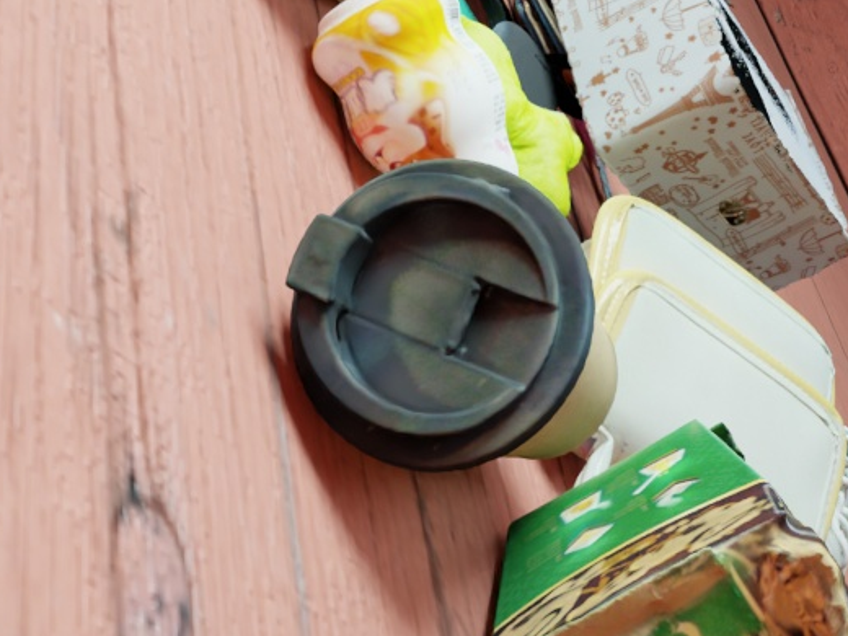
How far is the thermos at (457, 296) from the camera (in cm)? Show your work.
Opposite edges: (439, 159), (439, 471)
Real size across the line of sight ≈ 10.1 cm
Apparent size = 471 - 159 = 312 px
Focal length ≈ 1500 px
Depth = focal length * real size / apparent size = 1500 * 10.1 / 312 = 48.6 cm
